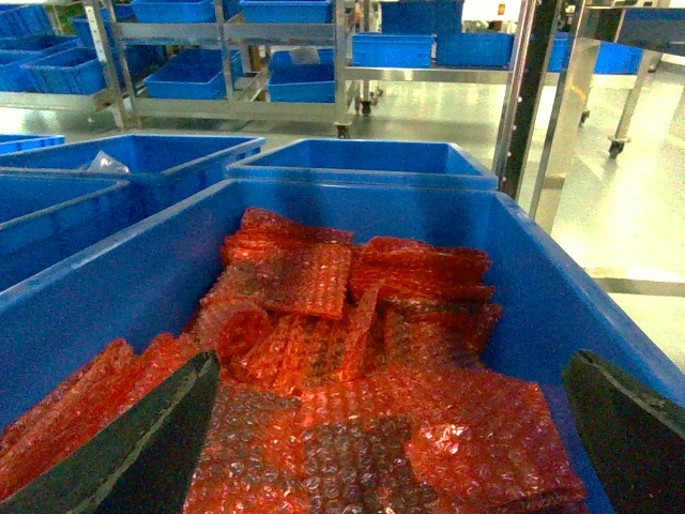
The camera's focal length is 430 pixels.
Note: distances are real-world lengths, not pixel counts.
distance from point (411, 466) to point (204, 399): 17.1 cm
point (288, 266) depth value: 45.6 cm
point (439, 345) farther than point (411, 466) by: 17.1 cm
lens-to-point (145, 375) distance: 26.1 cm
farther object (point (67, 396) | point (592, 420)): point (67, 396)
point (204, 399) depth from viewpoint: 9.1 cm
